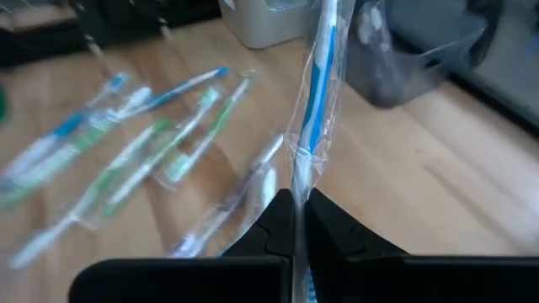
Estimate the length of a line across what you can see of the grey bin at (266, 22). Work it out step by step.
Physical size ≈ 13.1 cm
Opposite edges: (225, 24), (305, 24)
Apparent size = 305 − 225 = 80 px
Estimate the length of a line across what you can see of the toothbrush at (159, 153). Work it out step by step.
Physical size ≈ 18.2 cm
Opposite edges: (104, 215), (217, 90)
Apparent size = √((217 − 104)² + (215 − 90)²) = 169 px
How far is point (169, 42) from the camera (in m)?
0.429
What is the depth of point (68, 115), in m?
0.328
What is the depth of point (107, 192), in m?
0.260
